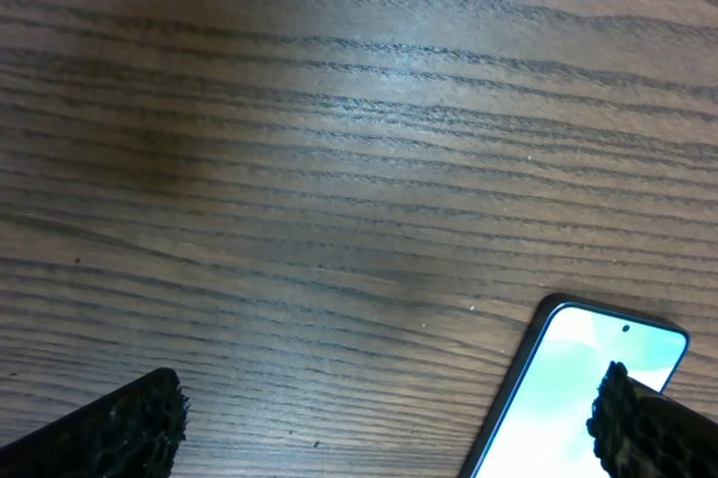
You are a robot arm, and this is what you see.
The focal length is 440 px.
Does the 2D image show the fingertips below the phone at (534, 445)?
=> No.
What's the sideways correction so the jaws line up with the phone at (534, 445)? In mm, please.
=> Maybe 61 millimeters right.
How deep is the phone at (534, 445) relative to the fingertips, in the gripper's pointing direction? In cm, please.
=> About 5.9 centimeters along the axis.
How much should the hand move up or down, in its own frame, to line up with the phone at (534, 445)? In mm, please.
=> You'd move 90 millimeters down.
